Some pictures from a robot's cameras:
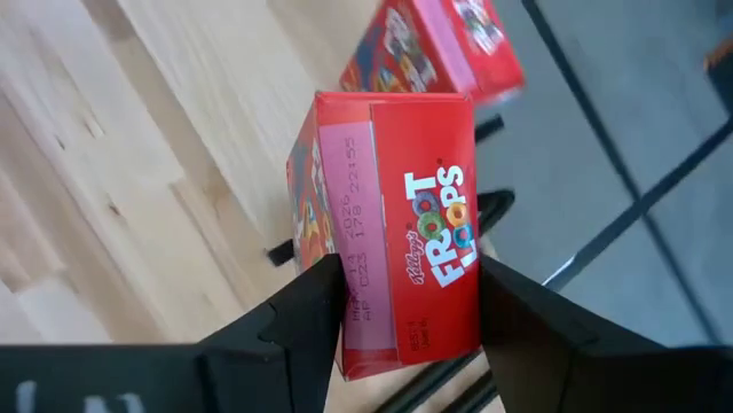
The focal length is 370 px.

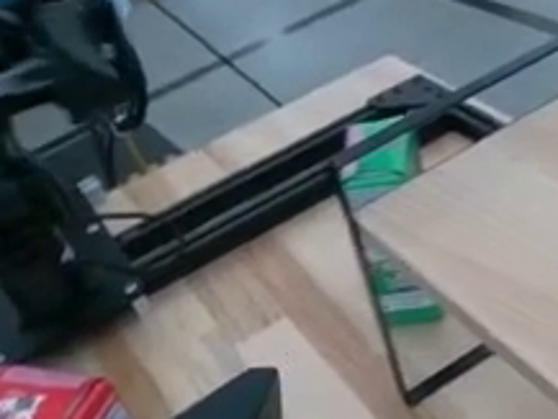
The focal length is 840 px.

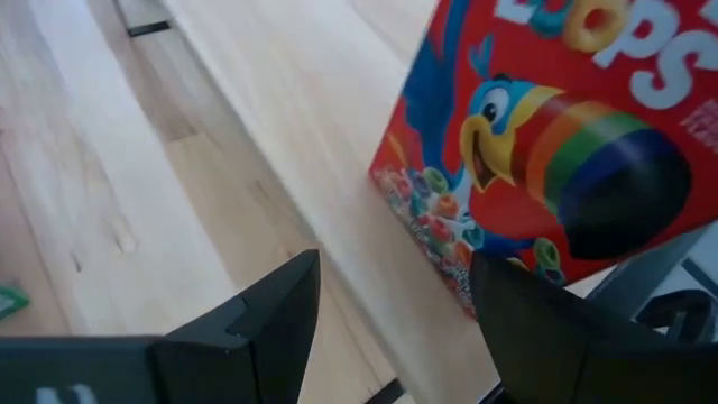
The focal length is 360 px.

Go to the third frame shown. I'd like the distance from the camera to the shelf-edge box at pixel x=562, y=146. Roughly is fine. 8 cm
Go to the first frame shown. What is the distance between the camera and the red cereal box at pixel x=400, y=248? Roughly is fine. 9 cm
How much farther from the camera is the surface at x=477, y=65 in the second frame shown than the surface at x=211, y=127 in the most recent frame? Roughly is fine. 240 cm
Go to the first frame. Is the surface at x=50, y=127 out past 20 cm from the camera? Yes
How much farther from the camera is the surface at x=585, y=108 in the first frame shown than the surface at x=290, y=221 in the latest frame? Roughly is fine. 143 cm
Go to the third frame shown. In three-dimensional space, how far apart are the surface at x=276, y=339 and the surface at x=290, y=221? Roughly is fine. 23 cm
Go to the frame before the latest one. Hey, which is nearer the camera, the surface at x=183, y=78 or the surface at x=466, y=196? The surface at x=466, y=196
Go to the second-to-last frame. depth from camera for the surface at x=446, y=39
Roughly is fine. 292 cm
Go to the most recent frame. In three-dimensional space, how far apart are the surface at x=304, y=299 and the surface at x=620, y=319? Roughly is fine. 6 cm
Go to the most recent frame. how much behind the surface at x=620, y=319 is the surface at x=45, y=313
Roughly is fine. 16 cm
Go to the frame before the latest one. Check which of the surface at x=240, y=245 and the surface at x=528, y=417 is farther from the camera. The surface at x=240, y=245
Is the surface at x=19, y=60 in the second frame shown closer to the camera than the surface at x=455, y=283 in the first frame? No
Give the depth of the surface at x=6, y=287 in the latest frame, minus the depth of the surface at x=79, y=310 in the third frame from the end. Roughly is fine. -11 cm
